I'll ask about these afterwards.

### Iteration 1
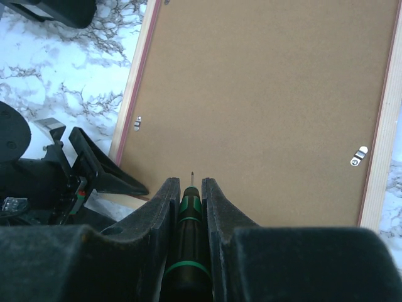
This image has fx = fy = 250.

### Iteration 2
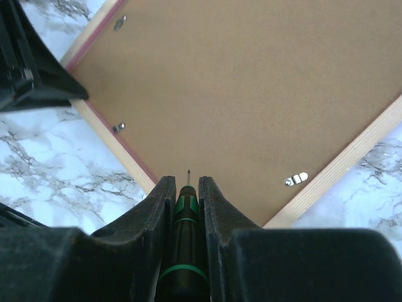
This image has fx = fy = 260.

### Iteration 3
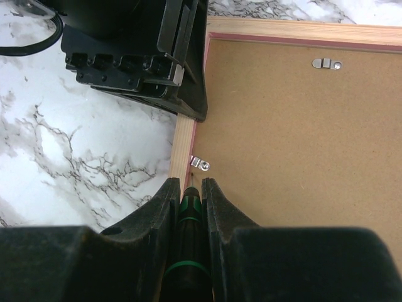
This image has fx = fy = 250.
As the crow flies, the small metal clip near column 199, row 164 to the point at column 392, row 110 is 160 mm.
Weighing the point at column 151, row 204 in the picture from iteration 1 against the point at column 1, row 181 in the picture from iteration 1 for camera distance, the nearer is the point at column 151, row 204 in the picture from iteration 1.
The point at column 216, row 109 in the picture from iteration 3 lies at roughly 213 mm from the camera.
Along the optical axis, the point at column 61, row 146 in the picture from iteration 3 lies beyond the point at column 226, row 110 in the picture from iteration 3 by 33 mm.
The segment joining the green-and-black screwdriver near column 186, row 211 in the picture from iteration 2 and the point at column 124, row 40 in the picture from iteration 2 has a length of 278 mm.
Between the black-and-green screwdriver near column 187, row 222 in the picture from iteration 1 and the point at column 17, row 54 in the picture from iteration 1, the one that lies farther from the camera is the point at column 17, row 54 in the picture from iteration 1.
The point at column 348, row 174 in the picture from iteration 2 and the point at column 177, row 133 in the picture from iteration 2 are 177 mm apart.
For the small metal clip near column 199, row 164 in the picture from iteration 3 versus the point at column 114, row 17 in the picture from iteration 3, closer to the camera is the point at column 114, row 17 in the picture from iteration 3.
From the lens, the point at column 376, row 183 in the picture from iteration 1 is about 250 mm away.
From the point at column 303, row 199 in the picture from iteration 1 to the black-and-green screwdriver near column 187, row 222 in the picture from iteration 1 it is 201 mm.
